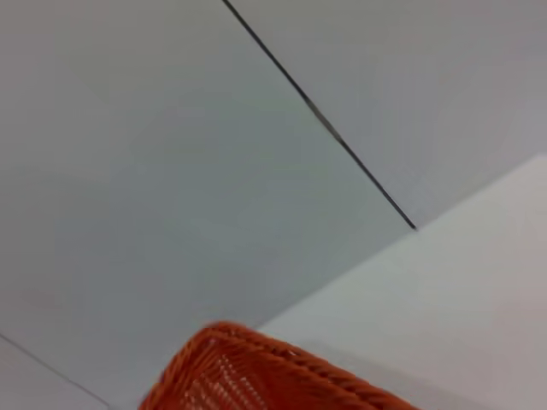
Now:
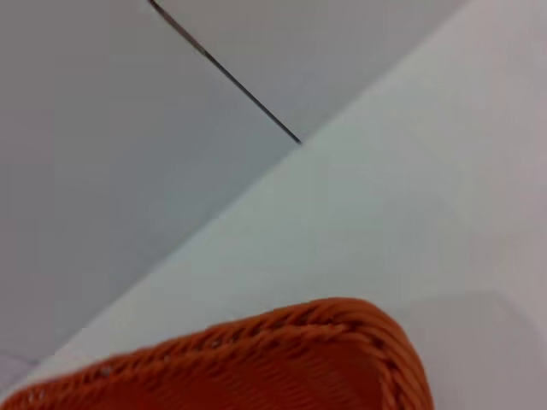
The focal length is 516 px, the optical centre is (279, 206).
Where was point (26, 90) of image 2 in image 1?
[174, 153]
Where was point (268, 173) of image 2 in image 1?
[377, 253]
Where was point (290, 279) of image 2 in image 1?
[396, 363]
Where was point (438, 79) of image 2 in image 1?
out of view
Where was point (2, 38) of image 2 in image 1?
[163, 107]
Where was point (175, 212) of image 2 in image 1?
[282, 280]
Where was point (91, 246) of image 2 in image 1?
[199, 303]
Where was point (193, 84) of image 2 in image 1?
[319, 160]
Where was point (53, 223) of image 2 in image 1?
[170, 276]
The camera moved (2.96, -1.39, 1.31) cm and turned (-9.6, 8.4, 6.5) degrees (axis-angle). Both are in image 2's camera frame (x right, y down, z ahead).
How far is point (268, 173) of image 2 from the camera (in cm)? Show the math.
In image 1: (377, 253)
Lens distortion: small
Without the rotation = (377, 253) rotated by (9.6, -8.4, -6.5) degrees = (300, 159)
Shift in x = 300 − 268 = 32 px
Pixels from centre = 300 − 279 = 21 px
Depth = (focal length × move right − pixels from centre × move ahead) ÷ shift = (516 × 2.96 − 21 × 1.31) ÷ 32 = (1527.36 − 27.51) ÷ 32 = 1499.85 ÷ 32 = 46.9 cm
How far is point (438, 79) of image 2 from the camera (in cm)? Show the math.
In image 1: out of view, so can't triangulate
Depth ≈ 41.4 cm
